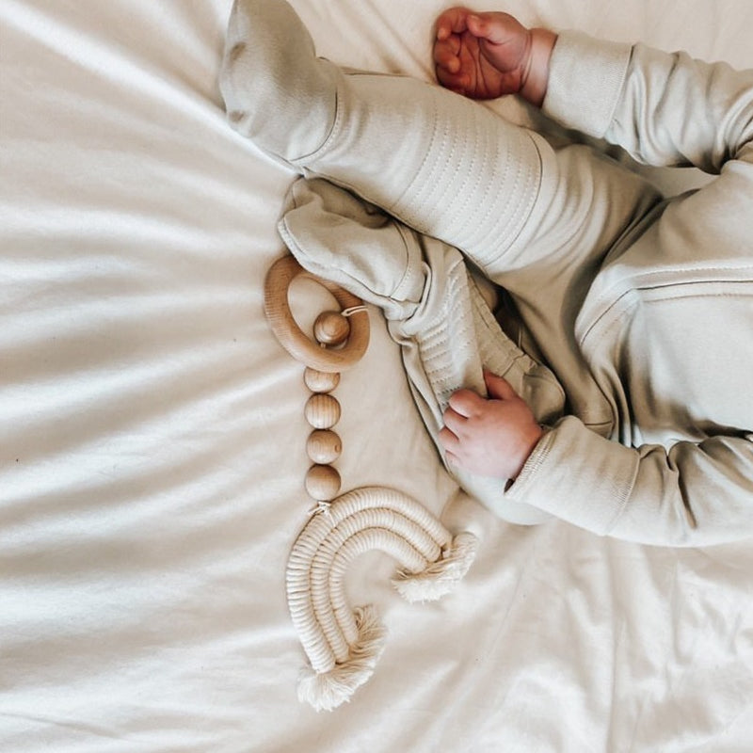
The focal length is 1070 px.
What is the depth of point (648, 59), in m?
0.63
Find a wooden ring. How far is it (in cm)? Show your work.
Pixel: (296, 333)
Endpoints: (266, 273), (355, 363)
Size in pixels = √((355 − 266)² + (363 − 273)²) = 127 px
Actual size ≈ 7.0 cm
Depth = focal length × actual size ÷ size in pixels = 1070 × 7.0 ÷ 127 = 59.0 cm
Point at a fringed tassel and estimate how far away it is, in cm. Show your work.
Pixel: (347, 669)
Endpoints: (312, 706), (381, 623)
Size in pixels = √((381 − 312)² + (706 − 623)²) = 108 px
Actual size ≈ 6.2 cm
Depth = focal length × actual size ÷ size in pixels = 1070 × 6.2 ÷ 108 = 61.4 cm
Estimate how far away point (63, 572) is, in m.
0.54
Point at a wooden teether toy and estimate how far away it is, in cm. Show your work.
Pixel: (347, 512)
Endpoints: (291, 256), (366, 678)
Size in pixels = √((366 − 291)² + (678 − 256)²) = 429 px
Actual size ≈ 24.7 cm
Depth = focal length × actual size ÷ size in pixels = 1070 × 24.7 ÷ 429 = 61.6 cm
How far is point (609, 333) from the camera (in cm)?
65.7
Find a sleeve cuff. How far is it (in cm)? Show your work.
Pixel: (578, 476)
Endpoints: (522, 470), (633, 484)
Size in pixels = √((633 − 522)² + (484 − 470)²) = 112 px
Actual size ≈ 6.6 cm
Depth = focal length × actual size ÷ size in pixels = 1070 × 6.6 ÷ 112 = 63.1 cm
